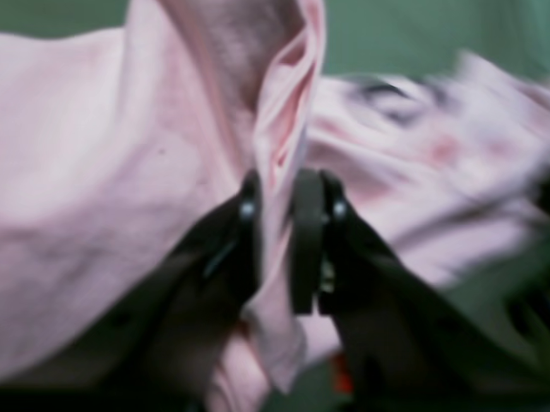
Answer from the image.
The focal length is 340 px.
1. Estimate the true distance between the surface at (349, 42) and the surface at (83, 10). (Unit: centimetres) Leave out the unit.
17.3
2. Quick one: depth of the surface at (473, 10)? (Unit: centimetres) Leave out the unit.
37.0
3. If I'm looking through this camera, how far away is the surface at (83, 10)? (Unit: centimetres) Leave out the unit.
16.3
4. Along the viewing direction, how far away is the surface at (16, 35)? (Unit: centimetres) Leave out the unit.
14.8
